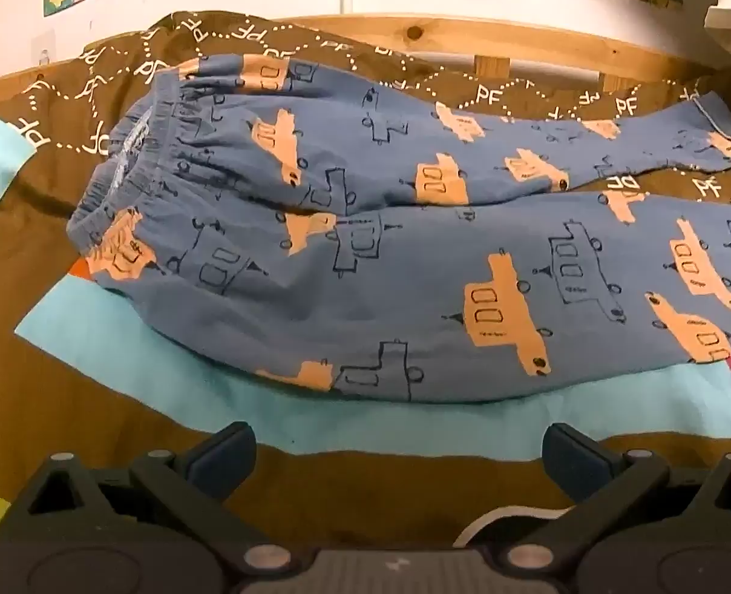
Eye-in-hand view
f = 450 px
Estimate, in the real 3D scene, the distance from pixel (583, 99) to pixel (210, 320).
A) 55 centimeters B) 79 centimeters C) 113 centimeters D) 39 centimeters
A
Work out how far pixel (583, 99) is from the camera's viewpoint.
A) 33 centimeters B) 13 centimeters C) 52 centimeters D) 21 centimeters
C
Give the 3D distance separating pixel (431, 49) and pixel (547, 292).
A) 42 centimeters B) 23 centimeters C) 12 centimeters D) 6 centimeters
A
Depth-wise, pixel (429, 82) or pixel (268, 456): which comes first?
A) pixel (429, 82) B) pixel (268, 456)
B
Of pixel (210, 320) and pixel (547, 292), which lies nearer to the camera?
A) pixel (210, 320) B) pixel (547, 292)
A
